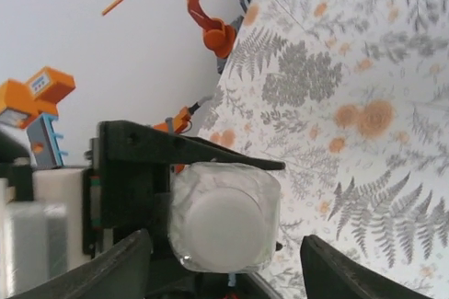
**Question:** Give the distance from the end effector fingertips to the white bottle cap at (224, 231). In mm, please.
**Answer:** 14

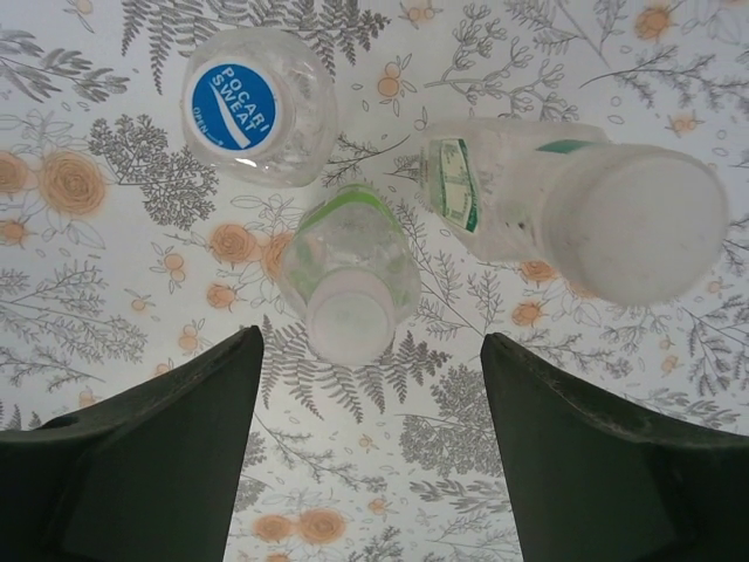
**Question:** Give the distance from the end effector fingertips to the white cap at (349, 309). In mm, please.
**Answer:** 16

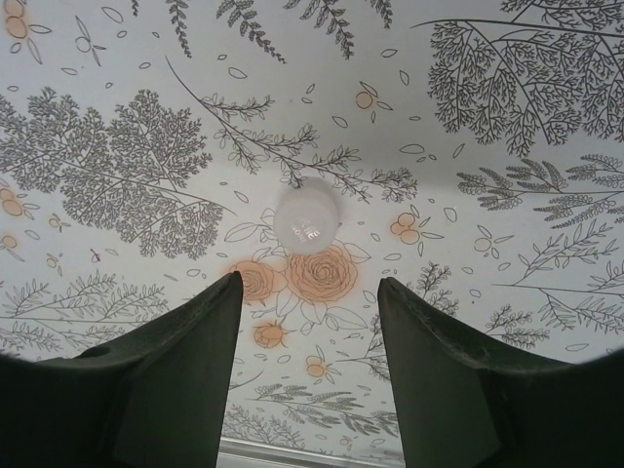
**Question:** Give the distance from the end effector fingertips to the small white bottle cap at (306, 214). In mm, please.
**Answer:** 51

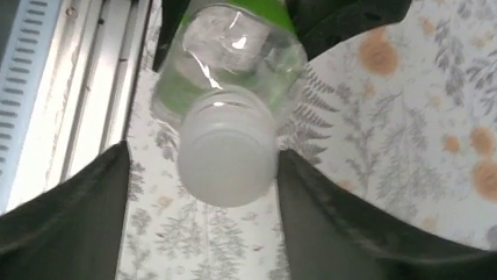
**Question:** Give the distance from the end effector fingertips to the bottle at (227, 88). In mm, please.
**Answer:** 26

